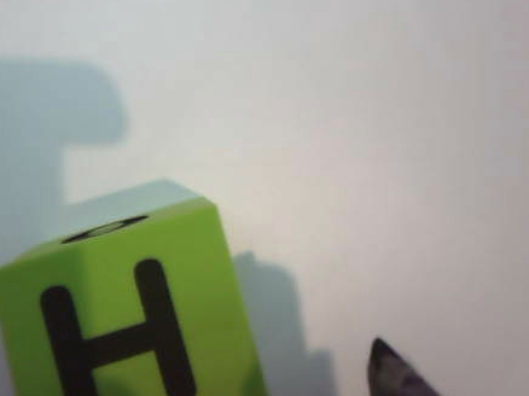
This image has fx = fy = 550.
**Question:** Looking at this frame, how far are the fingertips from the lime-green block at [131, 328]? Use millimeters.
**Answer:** ~21 millimeters

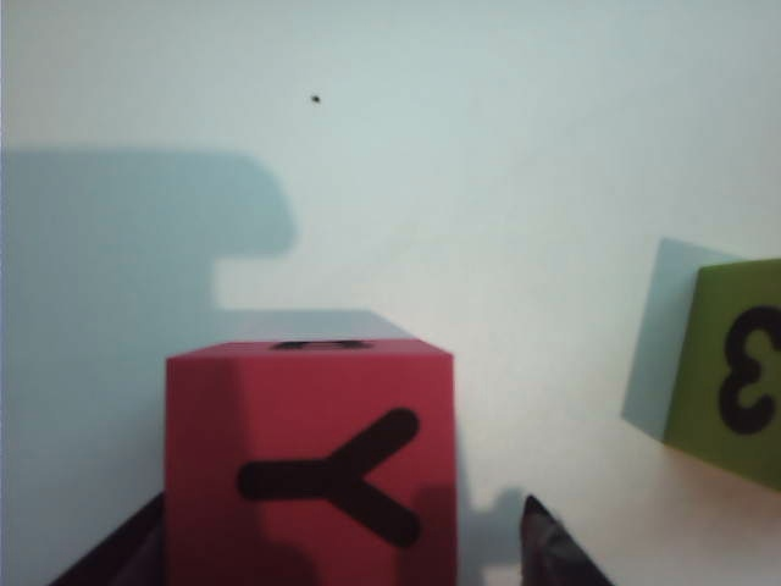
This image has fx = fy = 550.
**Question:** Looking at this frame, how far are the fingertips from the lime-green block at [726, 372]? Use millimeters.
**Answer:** ~99 millimeters

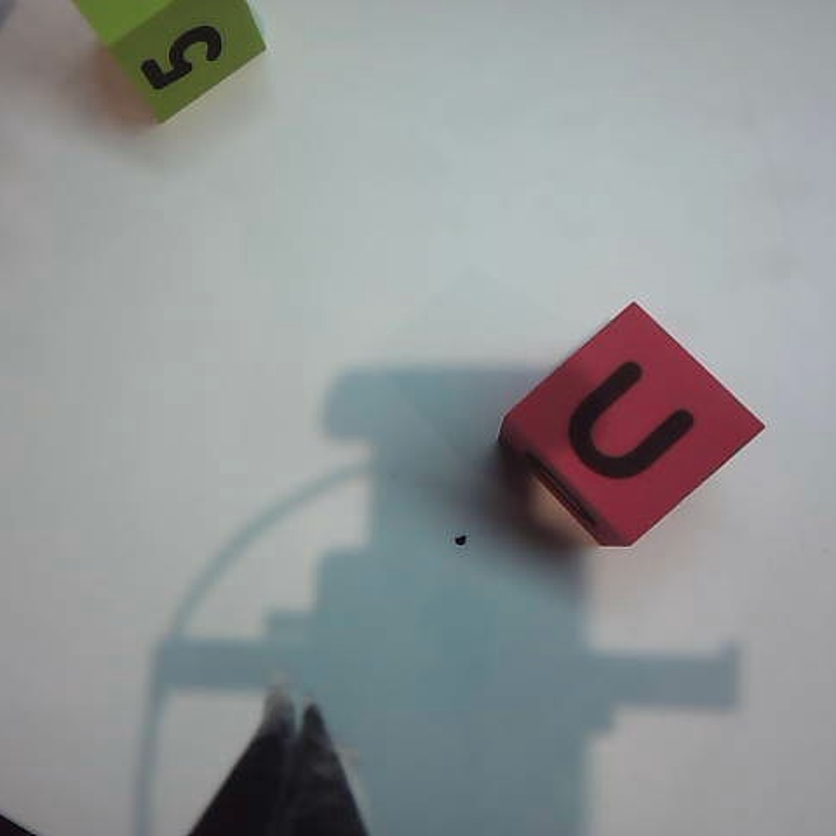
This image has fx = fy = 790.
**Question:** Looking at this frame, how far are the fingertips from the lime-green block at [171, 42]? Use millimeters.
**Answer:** ~259 millimeters

